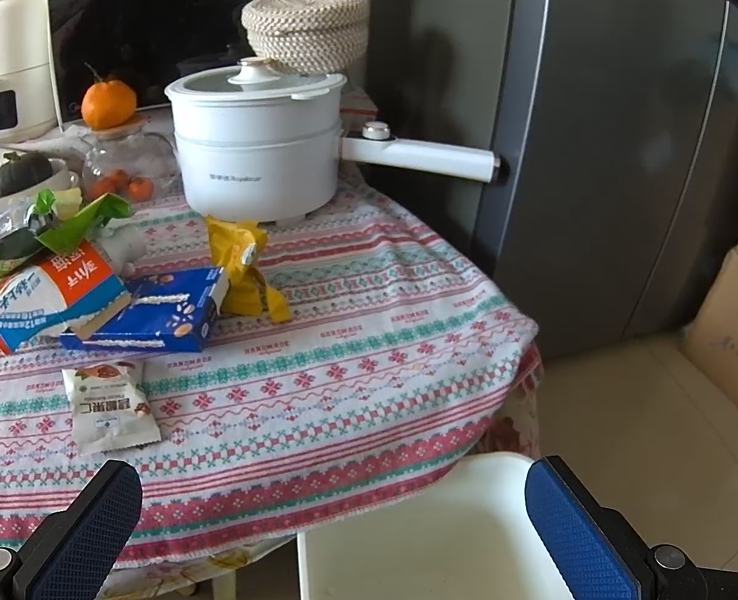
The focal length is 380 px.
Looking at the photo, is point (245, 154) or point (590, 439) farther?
point (590, 439)

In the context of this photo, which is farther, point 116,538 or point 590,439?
point 590,439

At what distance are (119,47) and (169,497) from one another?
640mm

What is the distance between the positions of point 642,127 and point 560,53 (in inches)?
9.66

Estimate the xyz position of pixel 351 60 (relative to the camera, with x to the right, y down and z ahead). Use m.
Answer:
(-0.018, -0.322, 0.502)

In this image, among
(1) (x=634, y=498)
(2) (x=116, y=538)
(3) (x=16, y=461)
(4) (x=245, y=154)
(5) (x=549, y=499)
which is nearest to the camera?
(2) (x=116, y=538)

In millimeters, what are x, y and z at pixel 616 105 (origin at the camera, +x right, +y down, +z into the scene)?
(370, -287, 498)

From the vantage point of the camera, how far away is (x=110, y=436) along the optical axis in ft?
0.871

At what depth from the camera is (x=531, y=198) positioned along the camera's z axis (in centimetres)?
53.8

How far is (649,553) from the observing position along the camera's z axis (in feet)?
0.209

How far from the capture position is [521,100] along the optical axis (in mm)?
462

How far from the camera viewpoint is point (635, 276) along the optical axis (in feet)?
2.545

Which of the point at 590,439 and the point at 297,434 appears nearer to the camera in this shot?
the point at 297,434

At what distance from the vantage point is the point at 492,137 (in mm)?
526

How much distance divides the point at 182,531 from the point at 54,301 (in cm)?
23.0

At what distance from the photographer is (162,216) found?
54.6cm

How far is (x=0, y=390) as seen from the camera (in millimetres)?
273

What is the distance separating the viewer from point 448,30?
563 mm

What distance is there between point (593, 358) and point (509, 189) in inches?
21.54

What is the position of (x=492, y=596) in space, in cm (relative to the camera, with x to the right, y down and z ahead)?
(13.0, 28.9, 33.0)

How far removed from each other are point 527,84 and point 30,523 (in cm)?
65.9

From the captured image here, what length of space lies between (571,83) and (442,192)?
265 millimetres

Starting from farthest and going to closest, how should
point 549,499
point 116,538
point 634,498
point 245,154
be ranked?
point 634,498 > point 245,154 > point 549,499 > point 116,538
